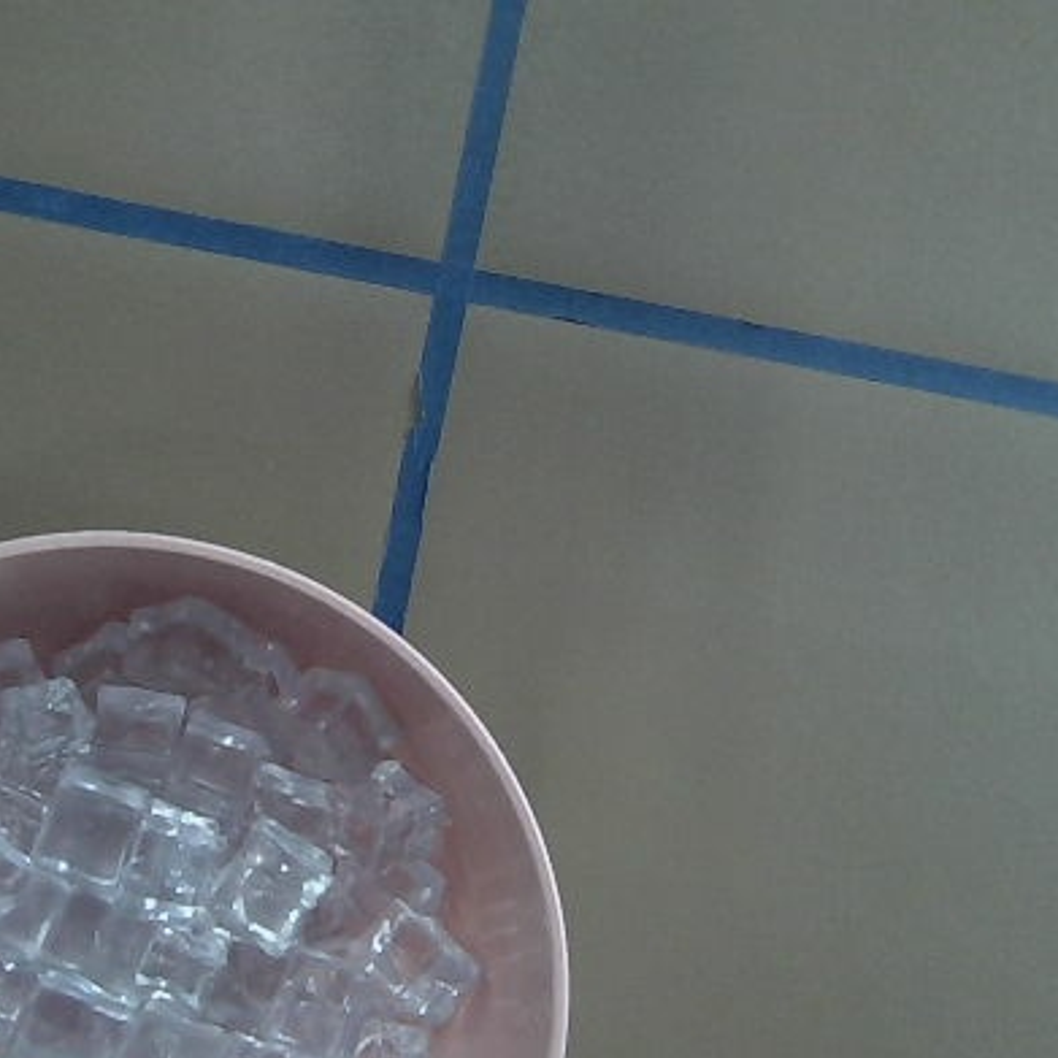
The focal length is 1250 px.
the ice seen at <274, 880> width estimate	23 millimetres.
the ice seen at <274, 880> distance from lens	310 millimetres.
